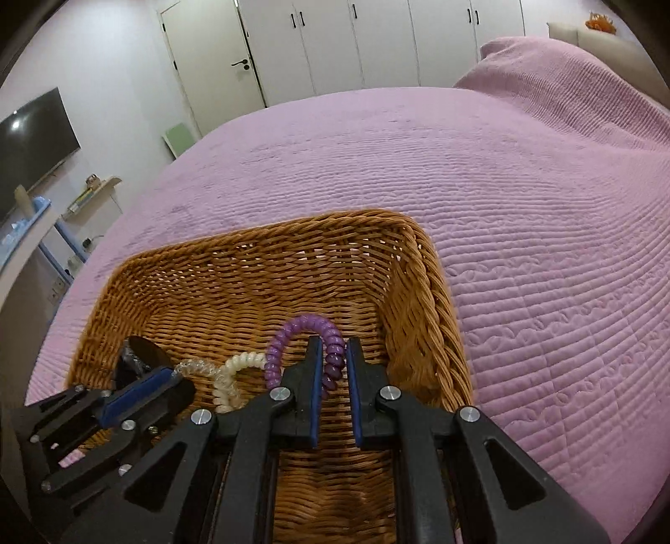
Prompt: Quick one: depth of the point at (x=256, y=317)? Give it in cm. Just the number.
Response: 19.2

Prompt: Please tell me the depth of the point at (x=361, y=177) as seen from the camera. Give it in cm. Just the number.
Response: 33.4

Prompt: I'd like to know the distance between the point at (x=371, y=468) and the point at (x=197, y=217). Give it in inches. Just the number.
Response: 15.1

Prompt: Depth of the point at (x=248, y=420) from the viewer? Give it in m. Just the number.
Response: 0.064

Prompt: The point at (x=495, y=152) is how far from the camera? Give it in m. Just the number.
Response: 0.355

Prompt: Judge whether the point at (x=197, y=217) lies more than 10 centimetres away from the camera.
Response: Yes

